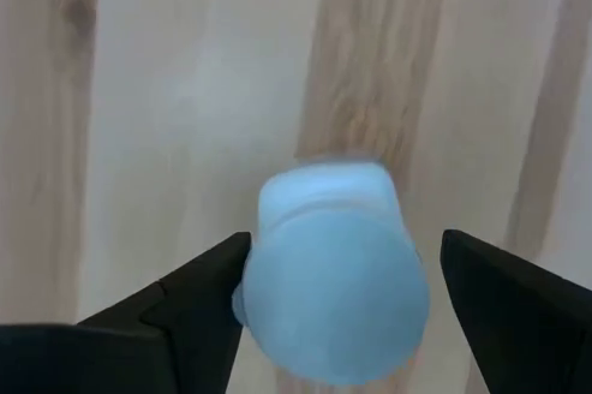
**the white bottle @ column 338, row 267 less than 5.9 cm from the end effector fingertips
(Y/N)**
Y

